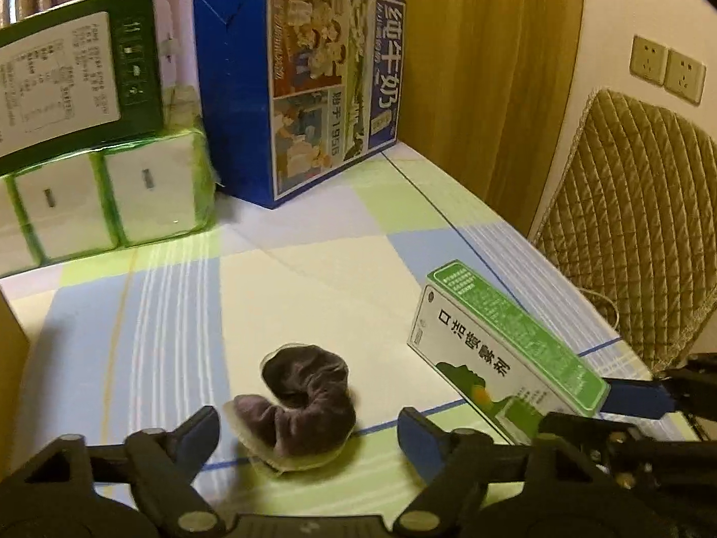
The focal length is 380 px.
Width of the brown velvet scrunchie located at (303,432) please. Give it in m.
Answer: Just about 0.059m.
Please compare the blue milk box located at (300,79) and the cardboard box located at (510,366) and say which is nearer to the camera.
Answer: It's the cardboard box.
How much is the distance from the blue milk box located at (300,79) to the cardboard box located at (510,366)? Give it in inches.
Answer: Straight line: 11.7in.
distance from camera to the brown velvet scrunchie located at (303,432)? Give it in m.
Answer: The brown velvet scrunchie located at (303,432) sits about 0.154m away.
